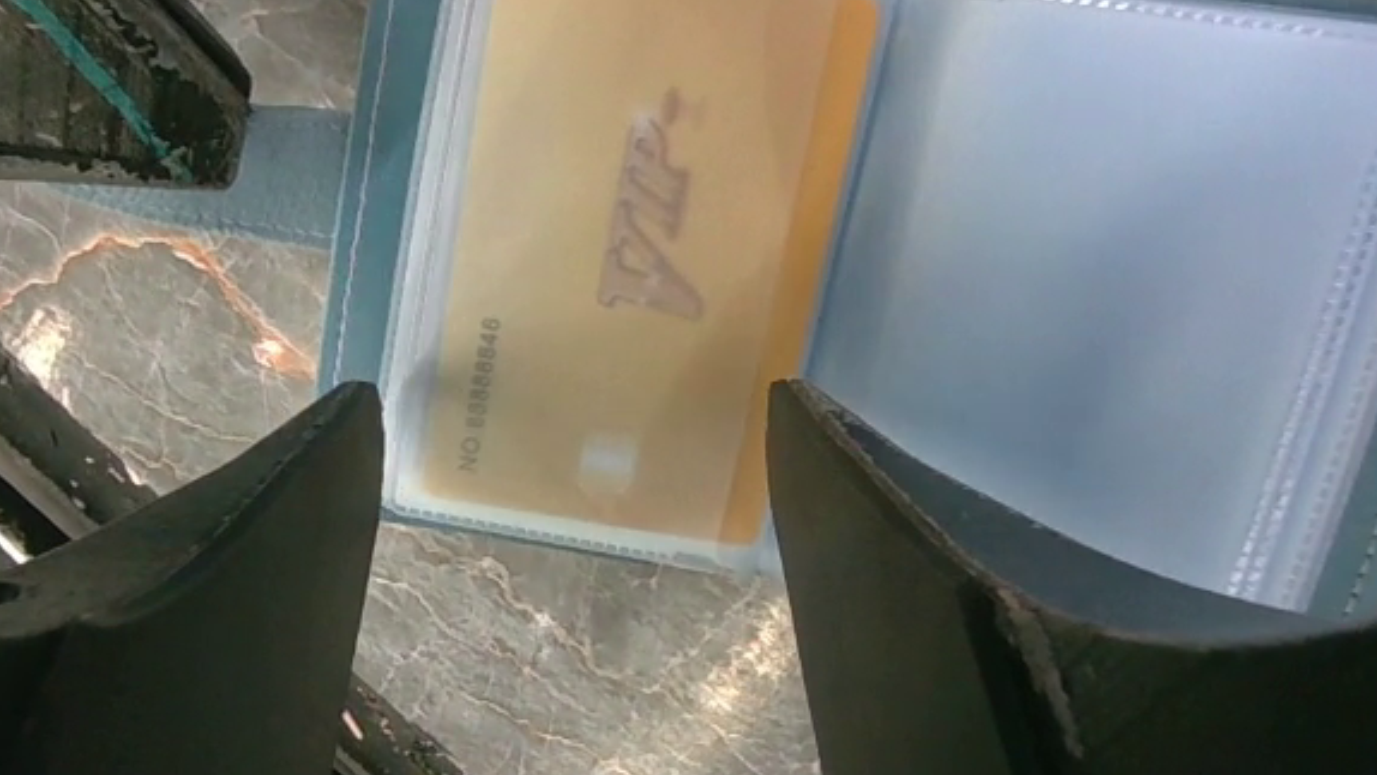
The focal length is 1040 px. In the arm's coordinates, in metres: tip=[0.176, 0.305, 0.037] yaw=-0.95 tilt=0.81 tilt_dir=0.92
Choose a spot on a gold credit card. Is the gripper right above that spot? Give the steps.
Gold credit card: at (636, 279)
Going straight down, the gripper lands at: (593, 387)
Gap right in the picture ≈ 0.007 m
Gap up in the picture ≈ 0.017 m
Picture right, in the arm's axes = (cos(yaw), sin(yaw)) = (cos(-0.95), sin(-0.95)) = (0.582, -0.813)
Picture up, in the arm's axes = (-sin(yaw), cos(yaw)) = (0.813, 0.582)
Move = gap right × picture right + gap up × picture up = 0.007 × (0.582, -0.813) + 0.017 × (0.813, 0.582) = (0.018, 0.004) m
Target = tip + move = (0.176, 0.305) + (0.018, 0.004) = (0.194, 0.309) m
Distance to move = √(0.018² + 0.004²) = 0.018 m
Lined up (within 0.02 m)? 0.018 < 0.02, so yes
